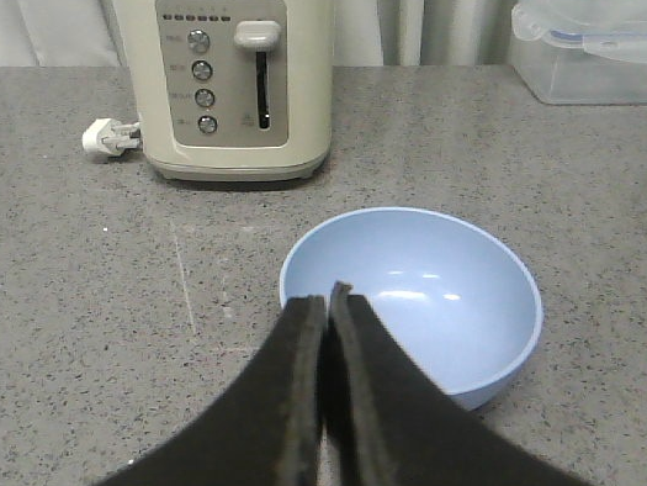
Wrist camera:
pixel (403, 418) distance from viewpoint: 0.08 metres
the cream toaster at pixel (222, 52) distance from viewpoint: 0.39 metres
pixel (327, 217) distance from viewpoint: 0.45 metres
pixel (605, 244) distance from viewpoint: 0.43 metres
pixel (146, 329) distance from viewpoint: 0.36 metres
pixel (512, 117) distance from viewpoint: 0.58 metres
